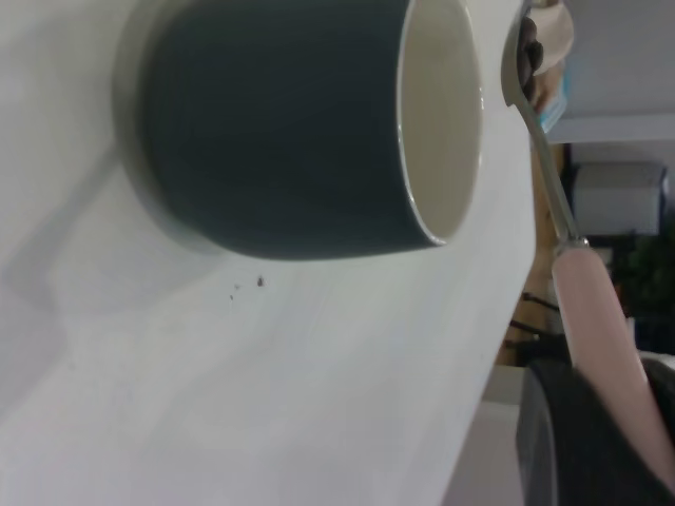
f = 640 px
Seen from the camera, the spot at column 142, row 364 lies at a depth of 207 millimeters.
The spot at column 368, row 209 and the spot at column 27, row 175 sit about 90 millimeters from each other.
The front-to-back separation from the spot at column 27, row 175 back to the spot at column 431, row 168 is 47 millimeters.
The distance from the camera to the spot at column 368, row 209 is 170 millimeters.
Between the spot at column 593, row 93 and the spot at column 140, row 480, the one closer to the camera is the spot at column 140, row 480.
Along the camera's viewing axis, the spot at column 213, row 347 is 238 millimeters out.
